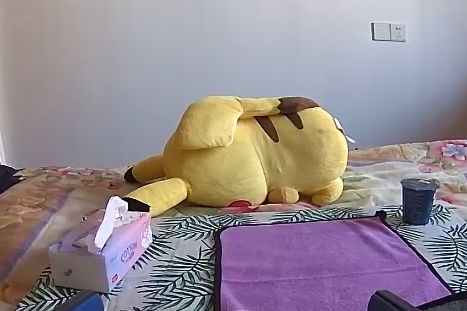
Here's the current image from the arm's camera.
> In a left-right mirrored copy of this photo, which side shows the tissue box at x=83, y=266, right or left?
Right.
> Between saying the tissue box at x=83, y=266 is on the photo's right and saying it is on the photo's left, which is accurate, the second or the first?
The second.
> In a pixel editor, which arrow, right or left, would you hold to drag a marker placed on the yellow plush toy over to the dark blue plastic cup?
Right.
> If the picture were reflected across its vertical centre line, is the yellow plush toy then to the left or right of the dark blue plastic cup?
Right.
